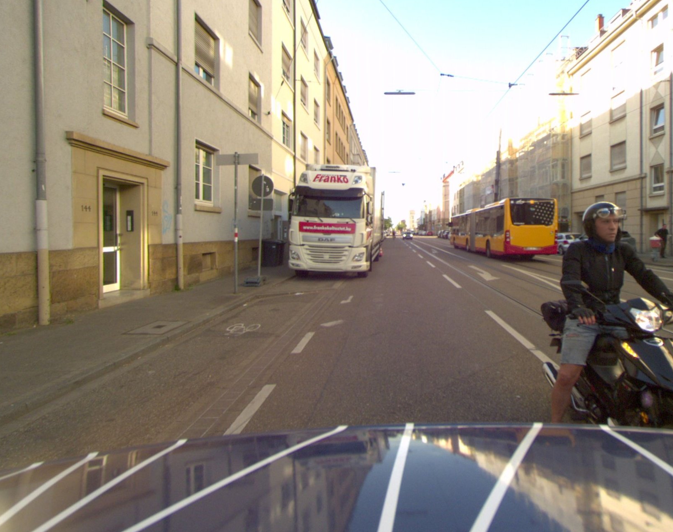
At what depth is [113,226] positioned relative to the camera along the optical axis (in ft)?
28.7

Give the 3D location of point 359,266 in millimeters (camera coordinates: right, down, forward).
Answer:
(837, -10, 11677)

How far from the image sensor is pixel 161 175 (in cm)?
941

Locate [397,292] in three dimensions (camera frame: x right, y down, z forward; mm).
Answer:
(1755, 701, 10211)

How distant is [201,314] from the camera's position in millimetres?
7884

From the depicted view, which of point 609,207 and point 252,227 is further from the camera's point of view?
point 609,207

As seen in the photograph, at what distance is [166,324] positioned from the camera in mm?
7255

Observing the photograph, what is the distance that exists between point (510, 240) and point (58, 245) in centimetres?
1489

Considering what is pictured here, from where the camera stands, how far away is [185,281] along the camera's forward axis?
34.4ft

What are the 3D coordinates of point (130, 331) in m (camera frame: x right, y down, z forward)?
(-3.06, 0.98, 6.75)

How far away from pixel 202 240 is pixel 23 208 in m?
5.08

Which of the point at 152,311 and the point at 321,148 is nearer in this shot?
the point at 152,311

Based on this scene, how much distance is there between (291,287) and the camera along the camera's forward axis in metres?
11.9

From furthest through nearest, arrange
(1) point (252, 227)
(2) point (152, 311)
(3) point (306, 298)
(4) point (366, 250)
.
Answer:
(1) point (252, 227)
(4) point (366, 250)
(3) point (306, 298)
(2) point (152, 311)

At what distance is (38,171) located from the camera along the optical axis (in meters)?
6.40

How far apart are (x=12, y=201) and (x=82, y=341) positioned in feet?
7.11

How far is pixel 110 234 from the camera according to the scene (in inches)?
352

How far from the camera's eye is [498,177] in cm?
4118

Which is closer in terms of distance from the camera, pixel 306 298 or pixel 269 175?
pixel 306 298

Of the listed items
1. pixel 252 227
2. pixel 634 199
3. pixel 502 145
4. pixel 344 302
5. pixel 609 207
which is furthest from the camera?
pixel 502 145

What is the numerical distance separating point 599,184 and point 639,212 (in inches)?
196

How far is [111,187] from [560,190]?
30674mm

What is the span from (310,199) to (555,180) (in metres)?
24.5
